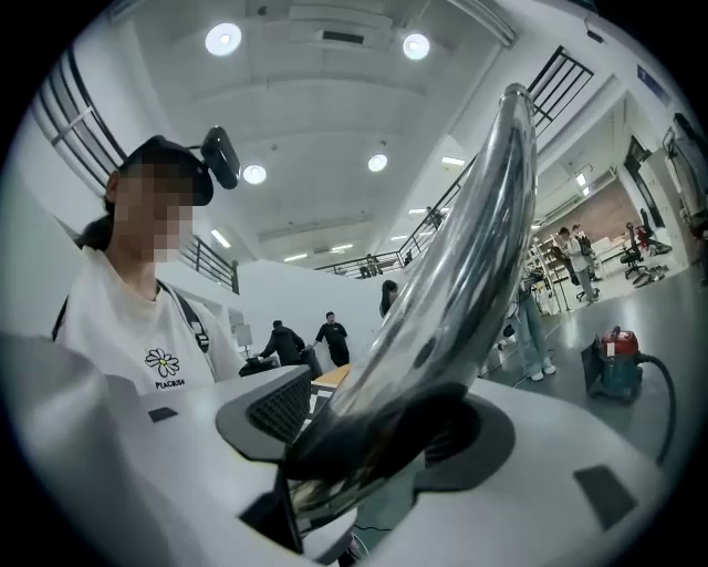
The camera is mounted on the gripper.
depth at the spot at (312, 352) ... 3.50 metres
